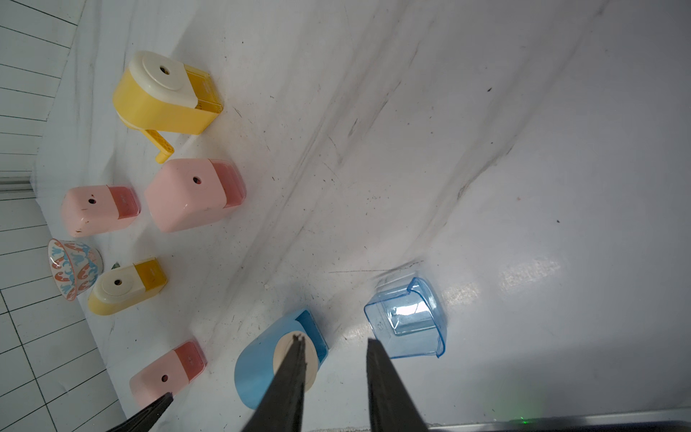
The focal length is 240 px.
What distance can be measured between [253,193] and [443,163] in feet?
0.700

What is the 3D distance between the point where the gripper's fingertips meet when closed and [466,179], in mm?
162

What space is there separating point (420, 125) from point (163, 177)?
0.245m

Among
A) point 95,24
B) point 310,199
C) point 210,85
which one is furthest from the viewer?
point 95,24

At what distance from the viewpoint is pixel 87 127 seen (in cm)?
45.7

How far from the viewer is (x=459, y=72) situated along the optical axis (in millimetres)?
184

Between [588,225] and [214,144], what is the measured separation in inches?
14.62

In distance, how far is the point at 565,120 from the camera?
0.162 metres

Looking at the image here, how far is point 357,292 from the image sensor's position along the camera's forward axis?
253mm

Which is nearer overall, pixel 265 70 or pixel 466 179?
pixel 466 179

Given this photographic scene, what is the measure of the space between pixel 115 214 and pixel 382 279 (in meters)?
0.423

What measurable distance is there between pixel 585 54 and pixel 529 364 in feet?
0.688

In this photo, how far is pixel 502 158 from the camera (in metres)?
0.180

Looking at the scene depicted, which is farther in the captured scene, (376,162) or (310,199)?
(310,199)

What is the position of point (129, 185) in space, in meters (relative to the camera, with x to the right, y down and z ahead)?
(-0.361, -0.049, 0.420)

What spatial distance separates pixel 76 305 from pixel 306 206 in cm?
82.8

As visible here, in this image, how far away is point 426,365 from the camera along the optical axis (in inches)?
9.11

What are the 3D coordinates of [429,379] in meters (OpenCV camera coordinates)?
(0.089, 0.146, 0.232)

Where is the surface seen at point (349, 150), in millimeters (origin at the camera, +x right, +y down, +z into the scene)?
(12, -59, 233)

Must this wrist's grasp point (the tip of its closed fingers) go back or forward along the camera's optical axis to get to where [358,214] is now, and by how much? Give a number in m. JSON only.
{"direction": "forward", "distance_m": 0.143}

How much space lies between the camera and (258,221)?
0.979ft

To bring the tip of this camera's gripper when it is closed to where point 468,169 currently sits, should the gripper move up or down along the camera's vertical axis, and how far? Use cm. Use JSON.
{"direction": "up", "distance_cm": 8.5}

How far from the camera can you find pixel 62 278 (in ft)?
1.621

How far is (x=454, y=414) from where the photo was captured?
0.226 m

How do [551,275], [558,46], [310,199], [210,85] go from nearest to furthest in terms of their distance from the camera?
[558,46] < [551,275] < [310,199] < [210,85]

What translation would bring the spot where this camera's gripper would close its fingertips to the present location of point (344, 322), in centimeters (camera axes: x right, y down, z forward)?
(0.8, 5.7, 17.0)

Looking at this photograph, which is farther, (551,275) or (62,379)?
(62,379)
